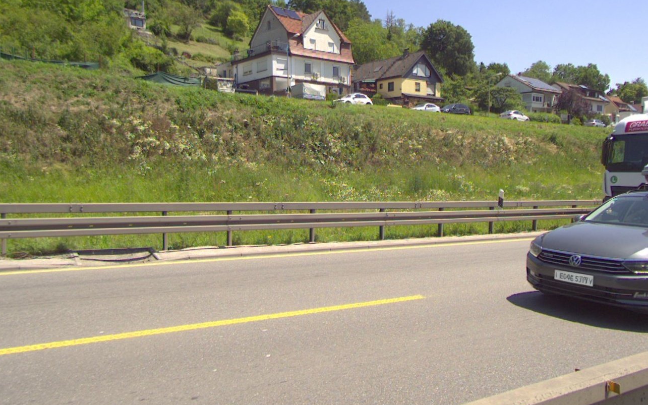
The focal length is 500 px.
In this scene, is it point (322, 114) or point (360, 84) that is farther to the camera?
point (360, 84)

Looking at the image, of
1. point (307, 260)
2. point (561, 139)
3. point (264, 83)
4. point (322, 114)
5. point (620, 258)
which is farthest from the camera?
point (264, 83)

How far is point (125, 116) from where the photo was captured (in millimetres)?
21294

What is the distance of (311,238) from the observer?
35.9 ft

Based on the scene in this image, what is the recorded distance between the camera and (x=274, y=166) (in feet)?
76.1

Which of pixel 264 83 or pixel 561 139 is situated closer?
pixel 561 139

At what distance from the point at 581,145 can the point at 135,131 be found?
44947 millimetres

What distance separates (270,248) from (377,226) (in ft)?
11.7

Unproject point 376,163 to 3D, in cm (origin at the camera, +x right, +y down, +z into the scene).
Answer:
(306, -220, 2909)

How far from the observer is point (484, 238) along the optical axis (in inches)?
494

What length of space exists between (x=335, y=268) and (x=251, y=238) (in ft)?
11.0

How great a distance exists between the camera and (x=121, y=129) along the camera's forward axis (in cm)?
2038

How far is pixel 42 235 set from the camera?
8.76 meters

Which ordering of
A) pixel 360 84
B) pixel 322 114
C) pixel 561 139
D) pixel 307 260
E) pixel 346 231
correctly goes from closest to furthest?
pixel 307 260
pixel 346 231
pixel 322 114
pixel 561 139
pixel 360 84

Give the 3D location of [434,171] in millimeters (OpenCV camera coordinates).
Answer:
(6244, -1700, 28442)

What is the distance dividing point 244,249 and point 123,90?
1730cm

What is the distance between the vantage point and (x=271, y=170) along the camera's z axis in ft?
69.1

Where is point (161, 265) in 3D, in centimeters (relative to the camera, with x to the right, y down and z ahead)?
(-261, 96, 789)

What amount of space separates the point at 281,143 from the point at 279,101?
5.91m

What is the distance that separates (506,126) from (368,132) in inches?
981

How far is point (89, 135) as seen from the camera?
64.0 ft

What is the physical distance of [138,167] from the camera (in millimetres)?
18932
